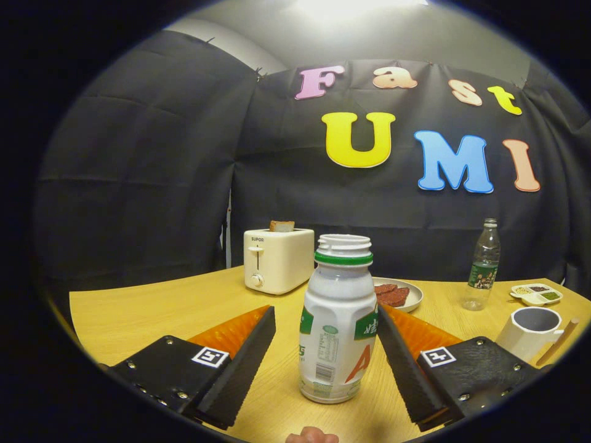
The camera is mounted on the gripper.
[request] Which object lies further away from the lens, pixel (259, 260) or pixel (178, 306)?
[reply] Pixel (259, 260).
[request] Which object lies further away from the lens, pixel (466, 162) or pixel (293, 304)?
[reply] Pixel (466, 162).
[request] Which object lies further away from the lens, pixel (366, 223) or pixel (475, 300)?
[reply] Pixel (366, 223).
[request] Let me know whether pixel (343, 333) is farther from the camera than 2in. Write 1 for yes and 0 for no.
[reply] 1
